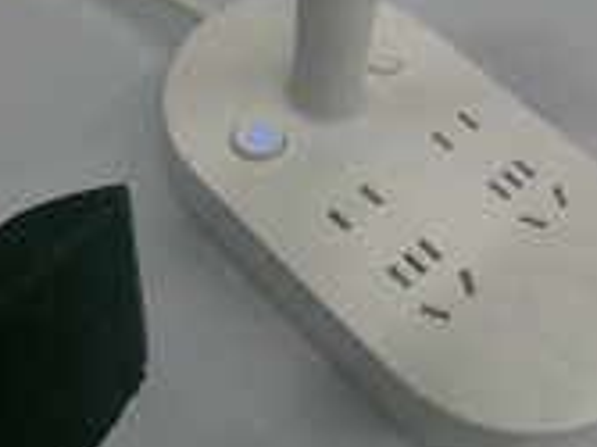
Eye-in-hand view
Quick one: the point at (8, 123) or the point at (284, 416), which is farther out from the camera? point at (8, 123)
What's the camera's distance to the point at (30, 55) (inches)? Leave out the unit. 11.5
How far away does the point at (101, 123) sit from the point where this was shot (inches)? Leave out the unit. 10.9
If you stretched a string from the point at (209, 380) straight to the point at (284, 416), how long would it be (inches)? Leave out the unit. 0.9
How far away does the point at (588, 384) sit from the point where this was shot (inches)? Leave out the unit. 8.0
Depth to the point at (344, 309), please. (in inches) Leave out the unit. 8.4
